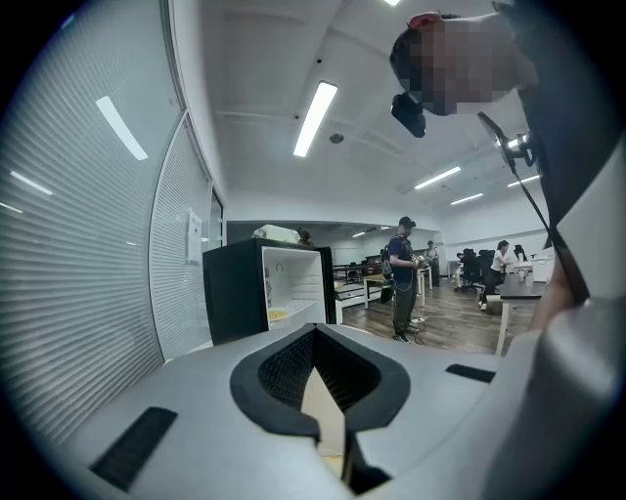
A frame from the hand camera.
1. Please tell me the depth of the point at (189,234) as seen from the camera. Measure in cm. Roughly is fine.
111
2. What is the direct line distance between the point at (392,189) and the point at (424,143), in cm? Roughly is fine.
182
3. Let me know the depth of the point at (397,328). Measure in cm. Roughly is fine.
177
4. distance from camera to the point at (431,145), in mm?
2454
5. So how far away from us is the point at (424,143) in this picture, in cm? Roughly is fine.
246
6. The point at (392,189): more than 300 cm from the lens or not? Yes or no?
Yes
